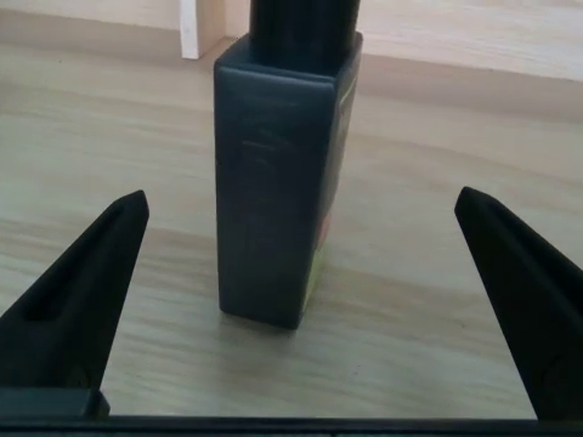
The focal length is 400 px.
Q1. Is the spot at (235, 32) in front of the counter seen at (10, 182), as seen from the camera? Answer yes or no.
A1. No.

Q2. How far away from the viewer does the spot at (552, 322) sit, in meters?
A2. 0.082

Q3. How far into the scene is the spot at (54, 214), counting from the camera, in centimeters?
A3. 19.5

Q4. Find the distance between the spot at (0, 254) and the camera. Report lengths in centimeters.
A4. 17.1

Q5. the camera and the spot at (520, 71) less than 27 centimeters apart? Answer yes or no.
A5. No.

